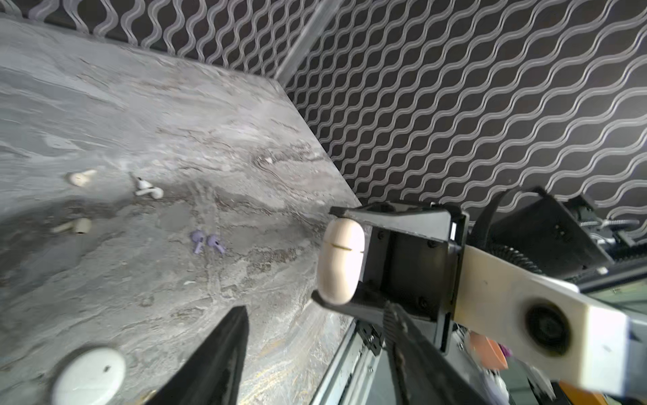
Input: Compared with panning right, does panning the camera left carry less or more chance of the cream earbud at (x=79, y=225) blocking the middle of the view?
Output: More.
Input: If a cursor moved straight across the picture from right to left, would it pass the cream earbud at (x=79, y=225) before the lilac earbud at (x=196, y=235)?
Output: No.
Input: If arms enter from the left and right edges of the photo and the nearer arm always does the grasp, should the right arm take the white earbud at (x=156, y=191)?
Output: No.
